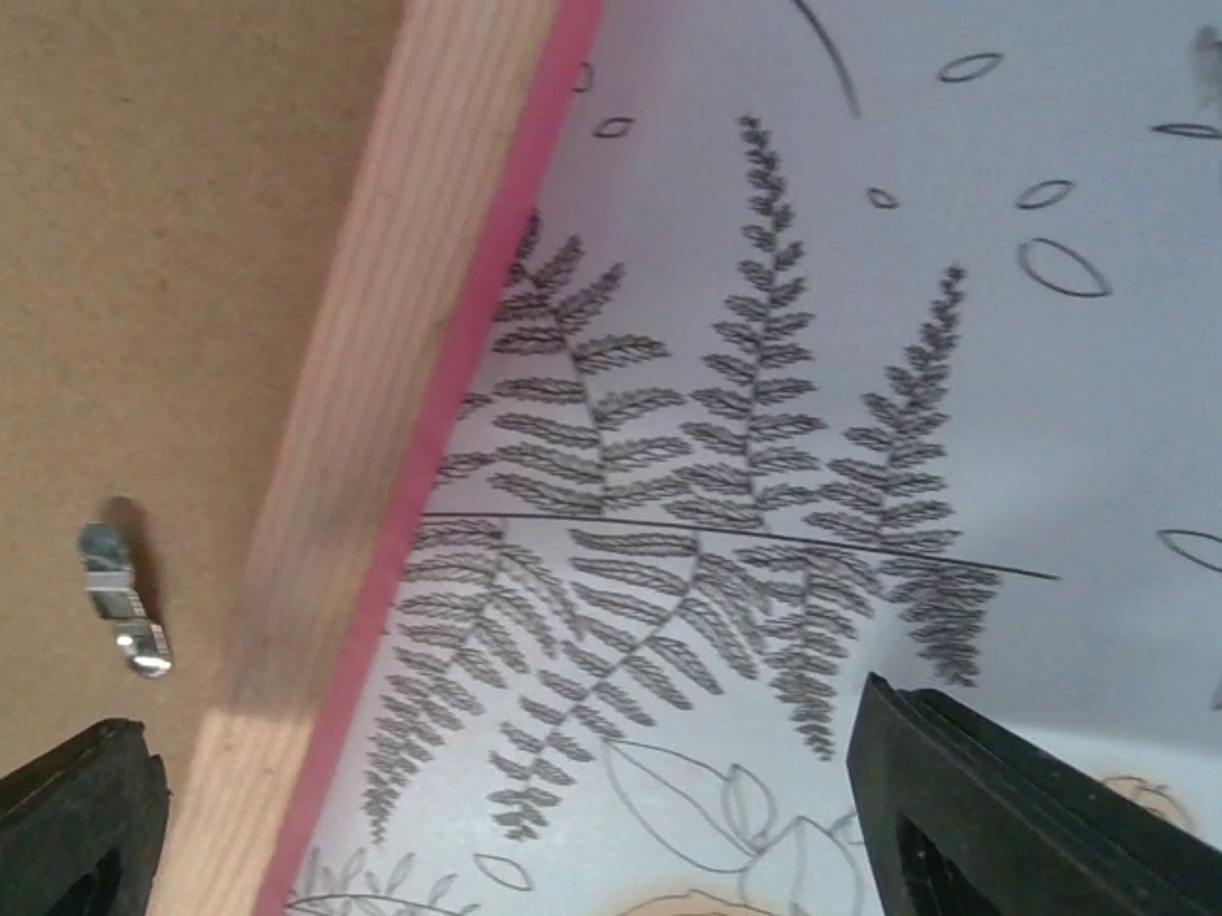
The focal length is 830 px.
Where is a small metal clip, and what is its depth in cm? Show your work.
Location: (110, 572)
Opposite edges: (88, 523), (153, 678)
Span in the image = √((153 - 88)² + (678 - 523)²) = 168 px
Physical span ≈ 2.5 cm
Distance = focal length × physical span / span in the image = 830 × 2.5 / 168 = 12.4 cm
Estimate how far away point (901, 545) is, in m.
0.099
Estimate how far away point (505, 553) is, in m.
0.112
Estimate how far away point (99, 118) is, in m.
0.103
